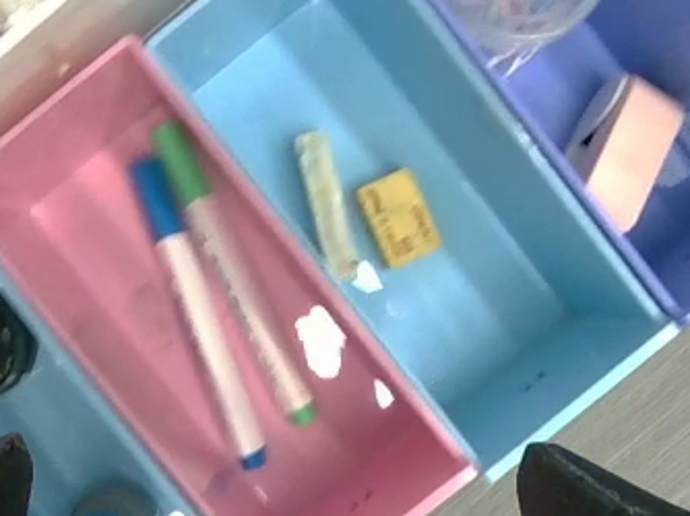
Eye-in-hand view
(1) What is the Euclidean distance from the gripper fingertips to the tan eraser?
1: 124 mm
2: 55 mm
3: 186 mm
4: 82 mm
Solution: 3
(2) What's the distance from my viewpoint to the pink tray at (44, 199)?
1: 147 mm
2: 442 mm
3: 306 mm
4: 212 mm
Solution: 3
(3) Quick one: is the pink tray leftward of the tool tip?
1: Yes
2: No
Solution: 1
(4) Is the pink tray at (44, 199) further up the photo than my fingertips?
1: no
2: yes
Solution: 2
